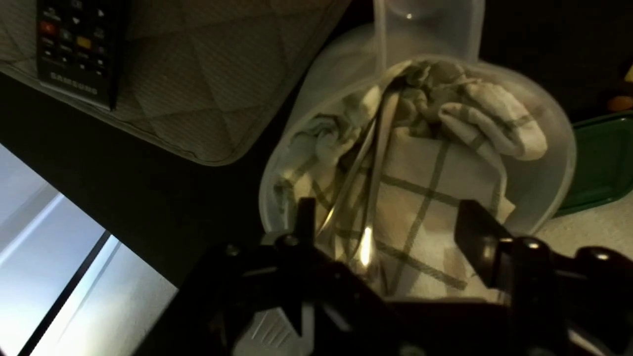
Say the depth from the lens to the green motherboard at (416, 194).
The camera can't see the green motherboard from here.
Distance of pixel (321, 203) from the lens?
roughly 20.1 centimetres
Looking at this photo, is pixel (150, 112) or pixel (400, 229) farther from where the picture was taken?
pixel (150, 112)
